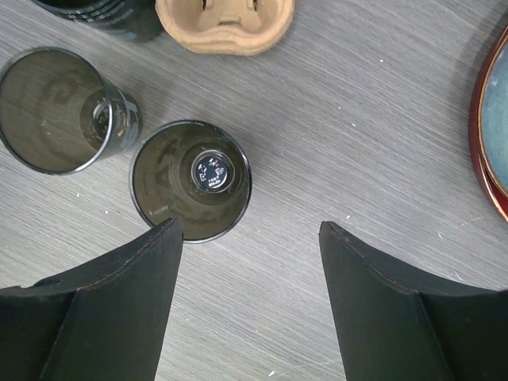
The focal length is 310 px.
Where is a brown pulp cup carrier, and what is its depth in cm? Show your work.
Location: (209, 33)
Edges: (164, 27), (288, 27)
Size in pixels = 288 - 164 = 124 px
Real size: about 9.5 cm
Depth = focal length * real size / size in pixels = 310 * 9.5 / 124 = 23.8 cm
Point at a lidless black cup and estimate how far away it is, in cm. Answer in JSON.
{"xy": [66, 119], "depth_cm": 28.1}
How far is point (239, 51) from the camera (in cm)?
24.6
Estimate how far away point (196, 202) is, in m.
0.303
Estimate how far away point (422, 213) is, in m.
0.311
